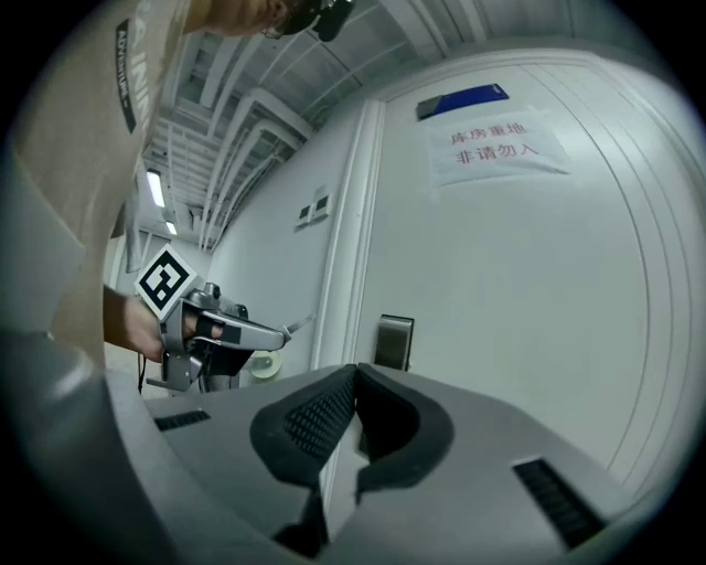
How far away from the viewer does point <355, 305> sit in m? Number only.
0.387
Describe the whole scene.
A wide, round view shows a closed white door with a paper notice in red Chinese characters and a metal handle. On the left, a person in a beige top holds a grey gripper device with a black-and-white square marker on it. Pipes and lights run along the ceiling behind them.
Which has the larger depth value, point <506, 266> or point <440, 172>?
point <440, 172>
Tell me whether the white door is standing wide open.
No, it is closed.
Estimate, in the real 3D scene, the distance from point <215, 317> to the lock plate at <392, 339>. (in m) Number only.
0.283
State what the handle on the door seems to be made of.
It seems to be made of metal.
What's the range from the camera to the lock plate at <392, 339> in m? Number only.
0.308
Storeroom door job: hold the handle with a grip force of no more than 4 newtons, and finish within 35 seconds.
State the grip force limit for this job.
4 newtons
